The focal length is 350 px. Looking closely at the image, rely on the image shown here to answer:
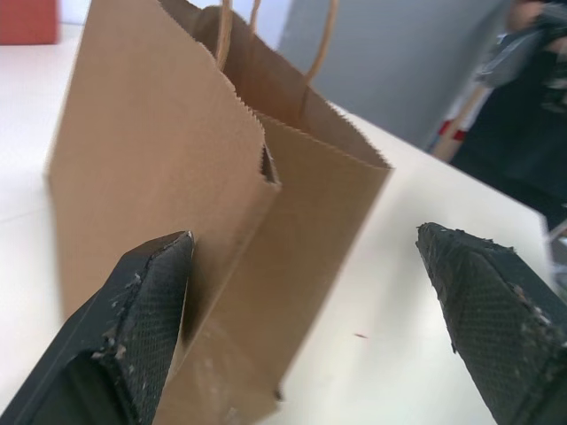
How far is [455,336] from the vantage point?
0.08 m

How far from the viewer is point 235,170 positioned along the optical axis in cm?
9.1

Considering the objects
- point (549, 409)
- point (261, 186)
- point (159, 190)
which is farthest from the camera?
point (159, 190)

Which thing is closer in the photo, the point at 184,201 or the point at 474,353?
the point at 474,353

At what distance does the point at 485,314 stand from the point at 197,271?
6.9cm

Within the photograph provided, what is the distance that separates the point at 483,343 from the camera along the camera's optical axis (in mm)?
72

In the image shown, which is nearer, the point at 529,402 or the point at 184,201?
the point at 529,402

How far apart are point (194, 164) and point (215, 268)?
35 mm

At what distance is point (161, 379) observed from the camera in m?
0.07

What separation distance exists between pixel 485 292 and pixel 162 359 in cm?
6.9

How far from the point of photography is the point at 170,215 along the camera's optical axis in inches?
4.39

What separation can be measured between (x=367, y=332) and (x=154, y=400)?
206 millimetres

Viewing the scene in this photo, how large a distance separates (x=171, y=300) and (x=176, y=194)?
4.1cm

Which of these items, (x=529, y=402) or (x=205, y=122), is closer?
(x=529, y=402)

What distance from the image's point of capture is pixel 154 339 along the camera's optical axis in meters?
0.07

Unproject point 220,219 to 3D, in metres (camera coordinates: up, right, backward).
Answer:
(-0.002, -0.017, -0.092)

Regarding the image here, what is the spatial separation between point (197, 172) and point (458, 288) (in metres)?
0.08

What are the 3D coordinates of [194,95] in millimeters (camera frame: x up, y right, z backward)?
(37, -29, -112)

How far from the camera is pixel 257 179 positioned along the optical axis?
0.08 m

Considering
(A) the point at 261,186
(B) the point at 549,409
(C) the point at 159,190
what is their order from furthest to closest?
(C) the point at 159,190
(A) the point at 261,186
(B) the point at 549,409

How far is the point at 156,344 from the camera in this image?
0.232ft

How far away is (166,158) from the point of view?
0.12 metres

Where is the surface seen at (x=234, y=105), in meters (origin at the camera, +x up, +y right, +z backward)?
(0.029, -0.014, -0.096)
